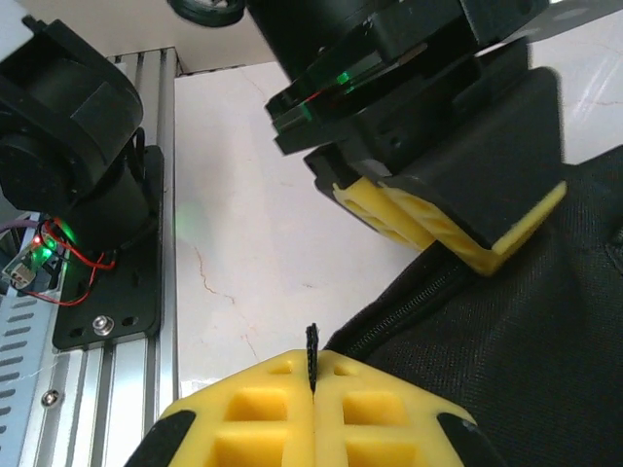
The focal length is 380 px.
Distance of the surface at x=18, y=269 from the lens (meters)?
I'd estimate 0.262 meters.

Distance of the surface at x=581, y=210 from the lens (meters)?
I'd estimate 0.162 meters.

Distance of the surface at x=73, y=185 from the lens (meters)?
I'd estimate 0.218 meters.

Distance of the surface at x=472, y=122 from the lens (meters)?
I'd estimate 0.107 meters.

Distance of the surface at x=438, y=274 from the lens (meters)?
I'd estimate 0.132 meters.

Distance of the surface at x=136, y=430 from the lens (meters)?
I'd estimate 0.224 meters.

